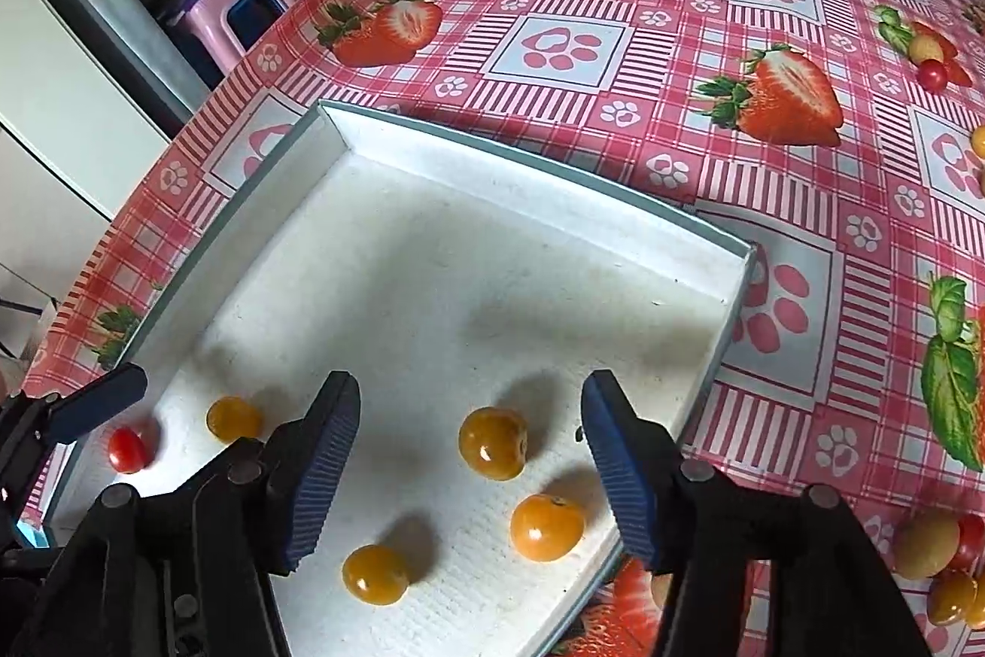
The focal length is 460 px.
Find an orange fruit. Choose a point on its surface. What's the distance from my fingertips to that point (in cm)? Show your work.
Where the fingertips would meet: at (472, 392), depth ≈ 12.9 cm
Orange fruit: at (494, 443), depth ≈ 13.5 cm
Ahead = object depth − fingertip depth = 13.5 − 12.9 = 0.6 cm
Right of the fingertips ≈ 0.7 cm
Down from the fingertips ≈ 1.8 cm
Distance = √(ahead² + right² + down²) = √(0.6² + 0.7² + 1.8²) = 2.0 cm
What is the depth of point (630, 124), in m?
0.204
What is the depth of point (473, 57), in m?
0.261
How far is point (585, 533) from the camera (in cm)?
12.6
